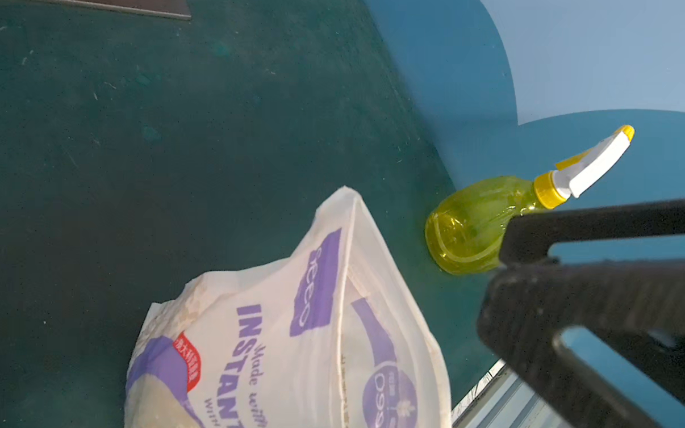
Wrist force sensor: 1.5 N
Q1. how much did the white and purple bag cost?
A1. I can't tell the bag's price from the photo.

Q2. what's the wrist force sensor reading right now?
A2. The wrist force sensor reads 1.5 N.

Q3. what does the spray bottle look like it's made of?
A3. Translucent plastic

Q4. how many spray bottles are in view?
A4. There is one spray bottle.

Q5. How far is the yellow spray bottle @ (486, 223) from me, looking through this camera? In centimetres, please.
A5. Approx. 39.4 cm.

